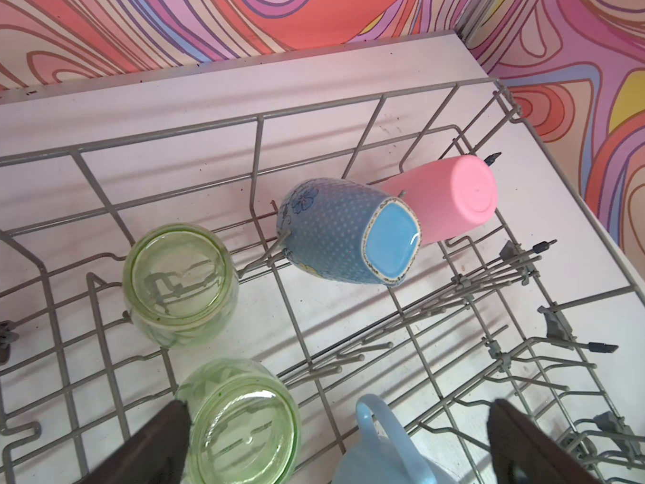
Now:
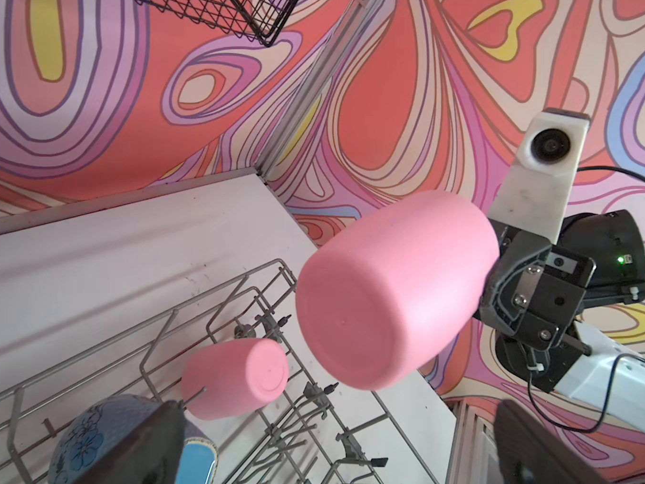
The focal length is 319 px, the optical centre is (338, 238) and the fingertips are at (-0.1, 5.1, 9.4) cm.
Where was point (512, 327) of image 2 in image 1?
out of view
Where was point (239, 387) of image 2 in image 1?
[443, 201]
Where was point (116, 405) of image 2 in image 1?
[325, 181]
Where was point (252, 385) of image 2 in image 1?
[458, 200]
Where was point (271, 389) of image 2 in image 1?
[478, 210]
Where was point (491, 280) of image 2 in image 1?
out of view
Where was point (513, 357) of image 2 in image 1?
out of view
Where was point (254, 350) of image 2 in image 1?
[460, 165]
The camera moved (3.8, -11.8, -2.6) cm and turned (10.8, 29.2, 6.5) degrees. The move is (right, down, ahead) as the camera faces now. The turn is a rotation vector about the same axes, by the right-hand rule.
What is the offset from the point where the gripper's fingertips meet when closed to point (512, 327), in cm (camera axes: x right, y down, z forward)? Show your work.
In image 1: out of view, so can't triangulate
Depth by eye ≈ 22.2 cm
Right of the camera ≈ 12.1 cm
Down from the camera ≈ 5.8 cm
From the fingertips = (right, down, depth) − fingertips = (12.1, 5.8, 22.2) − (-0.1, 5.1, 9.4) = (12.2, 0.7, 12.8) cm
Between the fingers? no
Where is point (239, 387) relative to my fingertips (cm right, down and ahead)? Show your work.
In image 1: (443, 201)
Lens distortion: small, but non-square pixels can throw off triangulation
Depth by eye ≈ 31.3 cm
Right of the camera ≈ -9.7 cm
Down from the camera ≈ 13.7 cm
From the fingertips = (right, down, depth) − fingertips = (-9.7, 13.7, 31.3) − (-0.1, 5.1, 9.4) = (-9.6, 8.6, 21.9) cm
Between the fingers? no
